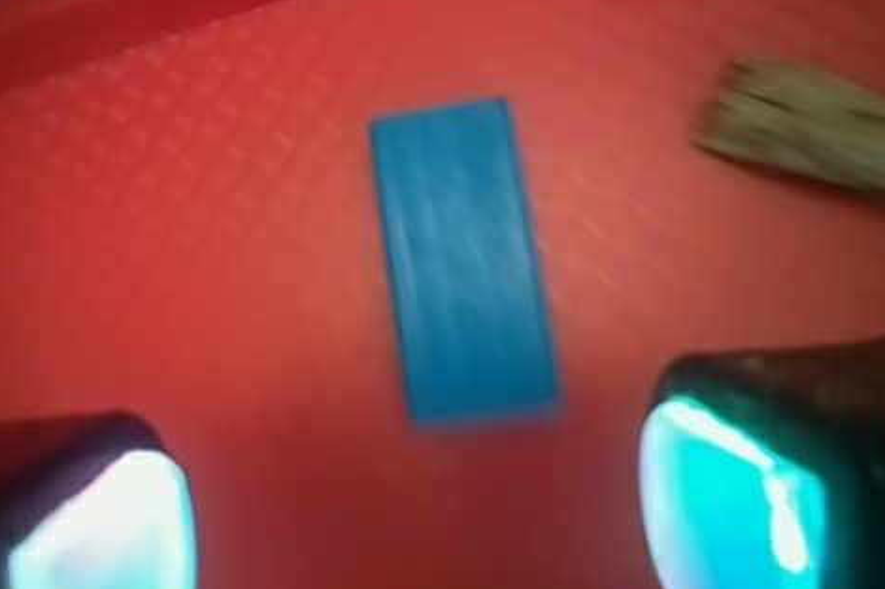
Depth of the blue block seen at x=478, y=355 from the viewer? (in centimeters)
11.6
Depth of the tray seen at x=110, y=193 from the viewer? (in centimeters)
14.2
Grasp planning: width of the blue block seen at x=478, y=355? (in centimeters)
2.8
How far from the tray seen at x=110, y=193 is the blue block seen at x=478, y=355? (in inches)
3.6
